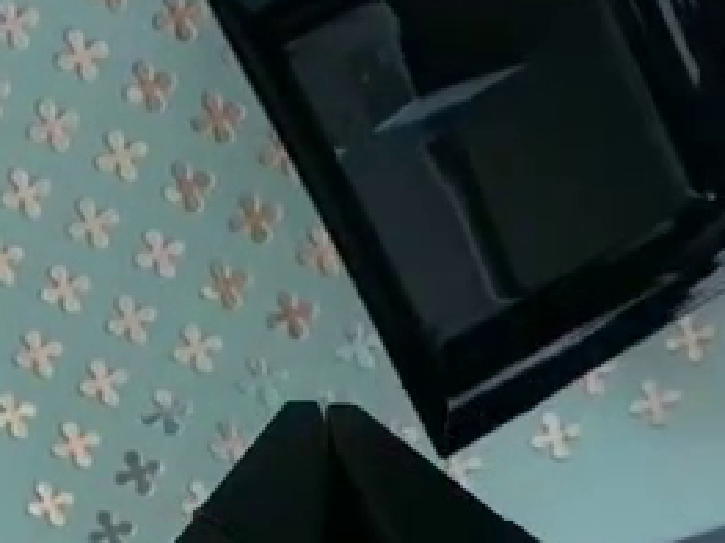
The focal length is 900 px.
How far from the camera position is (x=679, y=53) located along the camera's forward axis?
0.12 m

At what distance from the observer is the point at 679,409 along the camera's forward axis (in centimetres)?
14.9

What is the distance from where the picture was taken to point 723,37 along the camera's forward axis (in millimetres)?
119

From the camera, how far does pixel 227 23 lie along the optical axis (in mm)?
124

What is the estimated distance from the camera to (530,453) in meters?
0.15

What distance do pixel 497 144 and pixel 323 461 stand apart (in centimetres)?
5.8

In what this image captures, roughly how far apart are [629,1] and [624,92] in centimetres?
1.2

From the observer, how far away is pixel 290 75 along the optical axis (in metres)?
0.12

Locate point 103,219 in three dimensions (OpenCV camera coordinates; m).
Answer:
(-0.040, -0.008, 0.134)

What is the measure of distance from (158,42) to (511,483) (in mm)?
89

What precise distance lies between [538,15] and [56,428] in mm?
95

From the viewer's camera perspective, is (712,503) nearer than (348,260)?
No

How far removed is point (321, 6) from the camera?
0.12 meters

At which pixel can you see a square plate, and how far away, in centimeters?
[552,122], 12.7 centimeters

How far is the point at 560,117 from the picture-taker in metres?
0.13

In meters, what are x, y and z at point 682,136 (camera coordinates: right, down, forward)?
(0.043, -0.018, 0.127)

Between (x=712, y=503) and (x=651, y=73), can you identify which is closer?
(x=651, y=73)
